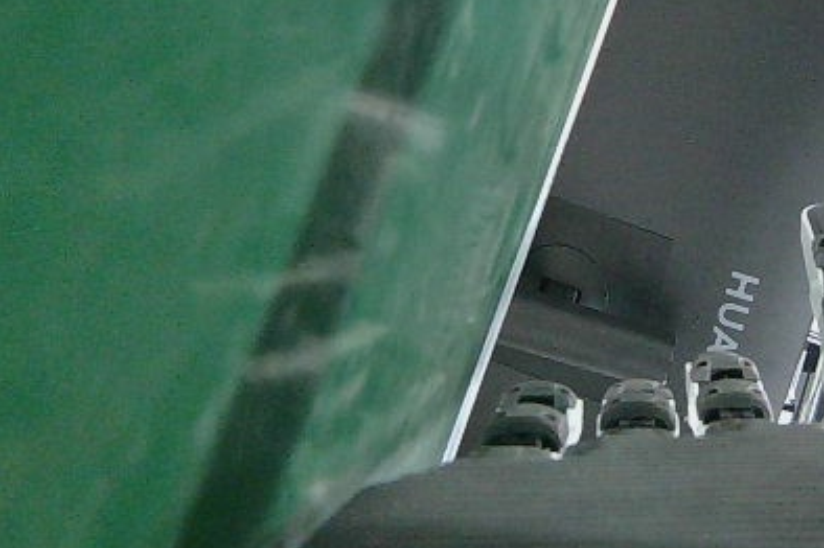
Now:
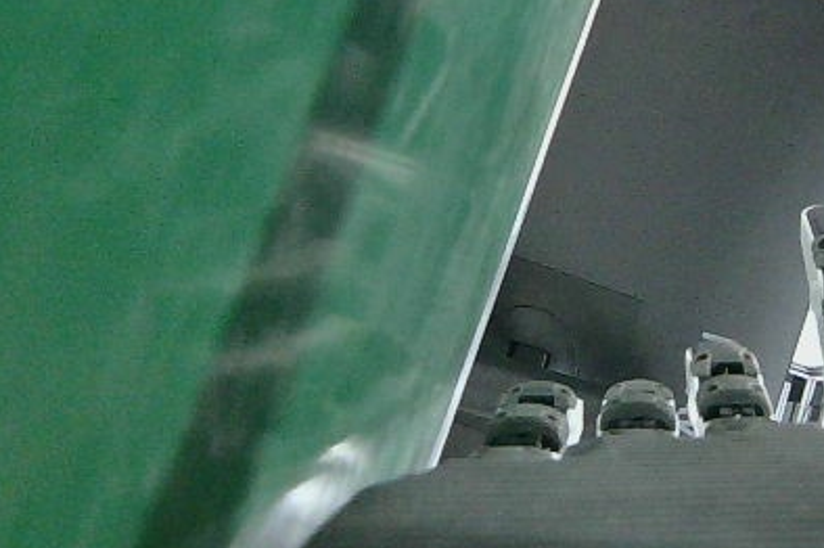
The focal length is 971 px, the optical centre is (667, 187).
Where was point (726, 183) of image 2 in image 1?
[757, 124]
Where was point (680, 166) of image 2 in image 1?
[712, 107]
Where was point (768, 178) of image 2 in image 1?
[798, 120]
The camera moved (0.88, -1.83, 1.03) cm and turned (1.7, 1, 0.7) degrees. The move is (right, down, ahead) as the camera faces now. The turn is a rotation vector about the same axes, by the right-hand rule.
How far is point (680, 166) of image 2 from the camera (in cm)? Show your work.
Match in image 1: (712, 107)
Lens distortion: small
With the camera's turn undone = (712, 107) rotated by (-1.7, -1, -0.7) degrees = (694, 136)
Parallax in y = 136 - 166 = -30 px
Pixels from centre = 136 - 187 = -51 px
Depth = (focal length * move down - pixels from centre * move ahead) / parallax = (971 * (-1.83) - (-51) * 1.03) / (-30) = (-1776.93 - (-52.53)) / (-30) = -1724.4 / (-30) = 57.5 cm
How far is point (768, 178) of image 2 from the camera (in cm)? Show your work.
Match in image 1: (798, 120)
Lens distortion: small
With the camera's turn undone = (798, 120) rotated by (-1.7, -1, -0.7) degrees = (780, 148)
Parallax in y = 148 - 178 = -30 px
Pixels from centre = 148 - 187 = -39 px
Depth = (focal length * move down - pixels from centre * move ahead) / parallax = (971 * (-1.83) - (-39) * 1.03) / (-30) = (-1776.93 - (-40.17)) / (-30) = -1736.76 / (-30) = 57.9 cm
